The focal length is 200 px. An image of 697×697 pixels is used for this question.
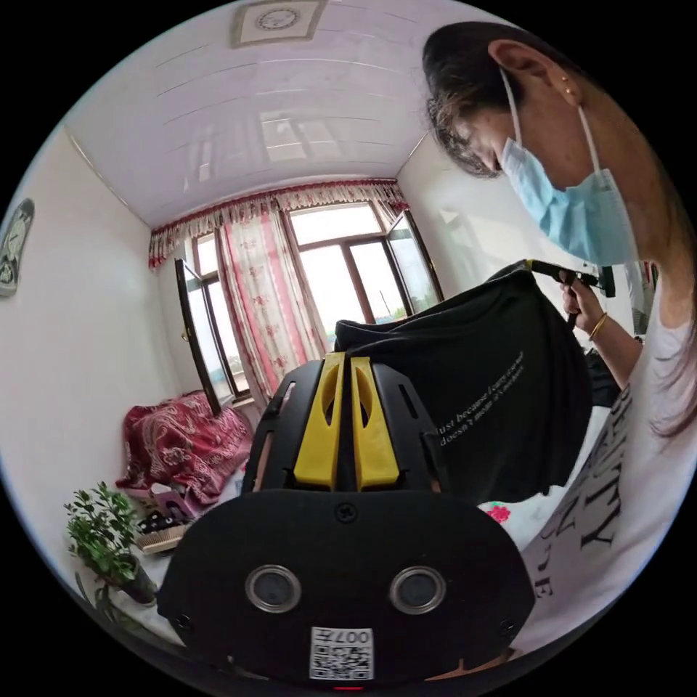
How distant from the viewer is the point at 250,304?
6.498ft

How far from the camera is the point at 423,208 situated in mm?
2049

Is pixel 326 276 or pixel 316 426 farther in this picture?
pixel 326 276

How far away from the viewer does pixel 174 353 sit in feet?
5.539

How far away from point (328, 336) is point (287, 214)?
1546mm

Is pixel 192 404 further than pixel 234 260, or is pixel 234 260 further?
pixel 234 260

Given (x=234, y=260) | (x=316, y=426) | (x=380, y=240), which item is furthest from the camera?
(x=380, y=240)

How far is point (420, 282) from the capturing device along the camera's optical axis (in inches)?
94.32

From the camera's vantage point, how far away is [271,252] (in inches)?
78.73

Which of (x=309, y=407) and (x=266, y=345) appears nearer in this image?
(x=309, y=407)

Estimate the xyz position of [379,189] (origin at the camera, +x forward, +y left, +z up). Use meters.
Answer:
(2.257, -0.401, 2.271)

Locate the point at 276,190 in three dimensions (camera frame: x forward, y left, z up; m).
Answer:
(1.909, 0.895, 1.982)

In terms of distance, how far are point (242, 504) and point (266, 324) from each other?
7.242 ft

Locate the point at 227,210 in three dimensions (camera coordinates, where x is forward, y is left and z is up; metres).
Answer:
(1.778, 1.433, 1.686)

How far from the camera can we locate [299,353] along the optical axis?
218.3 cm

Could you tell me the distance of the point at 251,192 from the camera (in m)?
1.778

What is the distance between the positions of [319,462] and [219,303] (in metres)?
2.485

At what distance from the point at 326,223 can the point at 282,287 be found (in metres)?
1.015

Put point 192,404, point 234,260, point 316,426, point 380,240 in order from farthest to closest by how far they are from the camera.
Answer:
point 380,240 > point 234,260 > point 192,404 > point 316,426

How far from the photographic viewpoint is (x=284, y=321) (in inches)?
82.93

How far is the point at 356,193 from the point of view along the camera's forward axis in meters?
2.187

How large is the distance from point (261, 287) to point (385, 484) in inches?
90.53

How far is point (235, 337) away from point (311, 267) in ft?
3.816
